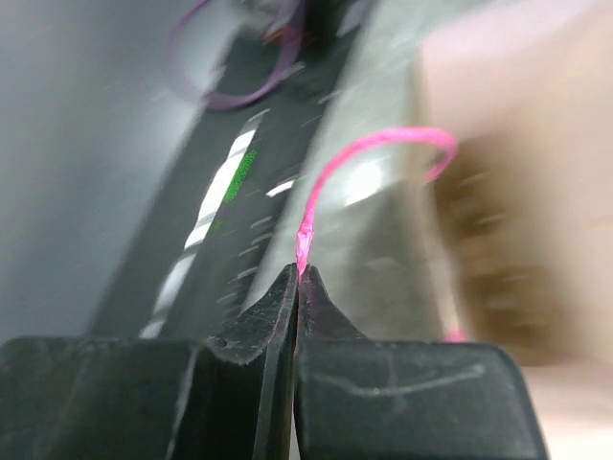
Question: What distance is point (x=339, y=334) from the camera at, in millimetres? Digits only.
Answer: 80

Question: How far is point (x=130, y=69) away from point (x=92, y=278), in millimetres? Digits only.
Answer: 221

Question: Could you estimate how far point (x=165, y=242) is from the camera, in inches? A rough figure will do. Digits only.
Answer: 14

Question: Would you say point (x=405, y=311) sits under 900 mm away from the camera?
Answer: yep

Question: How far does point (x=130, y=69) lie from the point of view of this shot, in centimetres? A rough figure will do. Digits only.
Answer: 40

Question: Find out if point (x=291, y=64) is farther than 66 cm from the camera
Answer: nope

